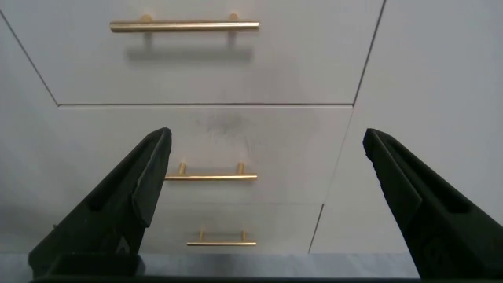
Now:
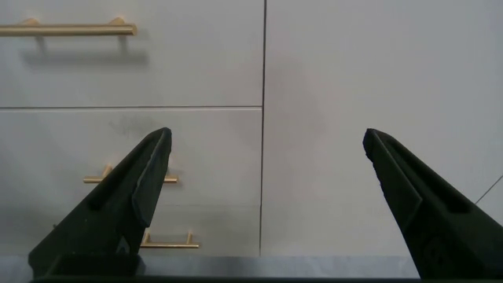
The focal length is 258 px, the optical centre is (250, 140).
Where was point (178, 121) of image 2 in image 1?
[264, 119]
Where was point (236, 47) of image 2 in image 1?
[345, 44]
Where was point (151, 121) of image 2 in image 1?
[237, 119]
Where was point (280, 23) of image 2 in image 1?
[395, 20]
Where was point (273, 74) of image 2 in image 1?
[374, 70]
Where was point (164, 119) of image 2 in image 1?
[252, 116]
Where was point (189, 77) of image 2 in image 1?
[289, 74]
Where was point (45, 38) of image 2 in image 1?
[153, 35]
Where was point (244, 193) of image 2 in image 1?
[310, 191]
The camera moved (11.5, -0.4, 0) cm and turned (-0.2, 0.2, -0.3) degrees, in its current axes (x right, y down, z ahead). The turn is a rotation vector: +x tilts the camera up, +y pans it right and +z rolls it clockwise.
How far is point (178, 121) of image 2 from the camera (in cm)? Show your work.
Match in image 1: (264, 119)
Lens distortion: small
Without the rotation = (264, 119) rotated by (0.2, -0.2, 0.3) degrees = (263, 118)
Disparity in x = 263 - 178 = 85 px
Pixels from centre = 263 - 250 = 13 px
Depth = (focal length * move right - pixels from centre * move ahead) / disparity = (258 * 11.5 - 13 * 0) / 85 = (2967 - 0) / 85 = 2967 / 85 = 34.9 cm
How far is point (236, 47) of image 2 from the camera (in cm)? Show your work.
Match in image 1: (345, 44)
Lens distortion: small
Without the rotation = (345, 44) rotated by (0.2, -0.2, 0.3) degrees = (345, 44)
Disparity in x = 345 - 236 = 109 px
Pixels from centre = 345 - 250 = 95 px
Depth = (focal length * move right - pixels from centre * move ahead) / disparity = (258 * 11.5 - 95 * 0) / 109 = (2967 - 0) / 109 = 2967 / 109 = 27.2 cm
